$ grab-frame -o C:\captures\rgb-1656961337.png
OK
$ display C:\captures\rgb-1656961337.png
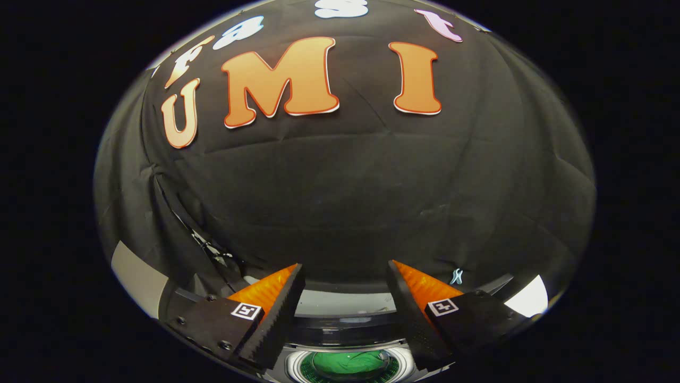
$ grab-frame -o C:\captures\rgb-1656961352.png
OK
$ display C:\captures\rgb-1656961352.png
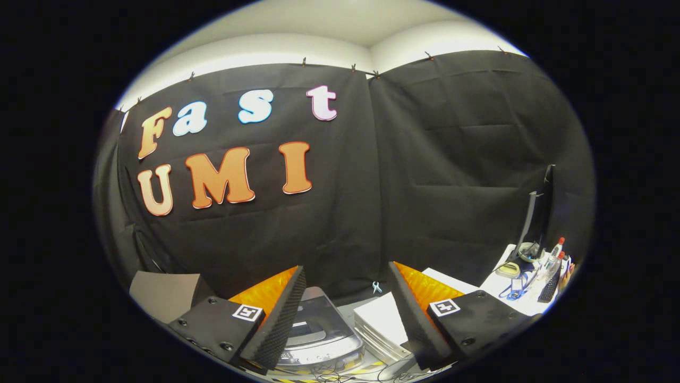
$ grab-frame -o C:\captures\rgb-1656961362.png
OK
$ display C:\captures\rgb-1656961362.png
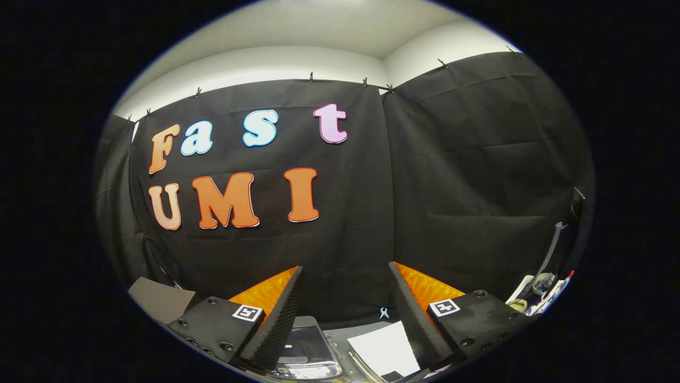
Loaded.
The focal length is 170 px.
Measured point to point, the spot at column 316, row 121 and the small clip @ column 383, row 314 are 1736mm apart.
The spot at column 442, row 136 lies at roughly 737mm from the camera.
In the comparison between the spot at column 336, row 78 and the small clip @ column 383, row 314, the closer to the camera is the spot at column 336, row 78.
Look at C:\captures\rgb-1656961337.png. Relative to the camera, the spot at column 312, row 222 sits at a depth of 686mm.
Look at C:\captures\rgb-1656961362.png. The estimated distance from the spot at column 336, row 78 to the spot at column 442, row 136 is 826mm.
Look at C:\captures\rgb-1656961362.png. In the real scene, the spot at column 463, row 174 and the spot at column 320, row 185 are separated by 744mm, point to point.
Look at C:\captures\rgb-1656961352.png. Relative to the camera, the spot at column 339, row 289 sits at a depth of 1238mm.
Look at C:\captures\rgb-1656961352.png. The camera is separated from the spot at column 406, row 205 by 1058mm.
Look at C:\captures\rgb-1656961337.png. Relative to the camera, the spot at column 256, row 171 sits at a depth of 564mm.
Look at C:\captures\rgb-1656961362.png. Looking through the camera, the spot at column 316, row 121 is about 905mm away.
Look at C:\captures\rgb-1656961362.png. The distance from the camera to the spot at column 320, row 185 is 941mm.
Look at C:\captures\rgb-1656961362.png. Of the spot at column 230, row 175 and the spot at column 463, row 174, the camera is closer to the spot at column 463, row 174.
